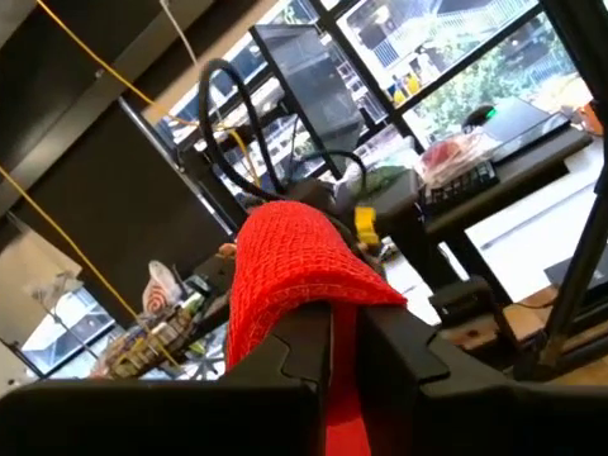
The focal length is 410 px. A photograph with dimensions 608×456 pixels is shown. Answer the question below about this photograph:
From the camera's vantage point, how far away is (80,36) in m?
3.208

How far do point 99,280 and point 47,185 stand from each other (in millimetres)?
955

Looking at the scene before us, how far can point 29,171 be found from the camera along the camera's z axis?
347.3cm

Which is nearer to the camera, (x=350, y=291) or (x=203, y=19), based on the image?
(x=350, y=291)

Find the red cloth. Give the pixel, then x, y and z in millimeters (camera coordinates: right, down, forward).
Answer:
(297, 274), at (-2, 10, 91)

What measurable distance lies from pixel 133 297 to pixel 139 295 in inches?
2.63

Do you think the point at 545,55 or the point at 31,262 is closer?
the point at 545,55

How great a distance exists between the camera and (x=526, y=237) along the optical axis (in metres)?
2.453

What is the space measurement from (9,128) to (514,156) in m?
3.950

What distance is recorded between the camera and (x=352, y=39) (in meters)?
3.163

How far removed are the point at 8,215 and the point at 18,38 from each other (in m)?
1.574

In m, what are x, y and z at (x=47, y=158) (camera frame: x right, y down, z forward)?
(-2.206, -0.593, 3.440)

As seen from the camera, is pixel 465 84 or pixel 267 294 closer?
pixel 267 294

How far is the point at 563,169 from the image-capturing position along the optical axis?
32.31 inches

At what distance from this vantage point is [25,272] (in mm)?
3884

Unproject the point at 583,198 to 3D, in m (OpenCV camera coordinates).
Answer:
(1.620, -0.172, 2.396)

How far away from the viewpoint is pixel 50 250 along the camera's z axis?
3.806 m

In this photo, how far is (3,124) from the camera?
11.161 feet
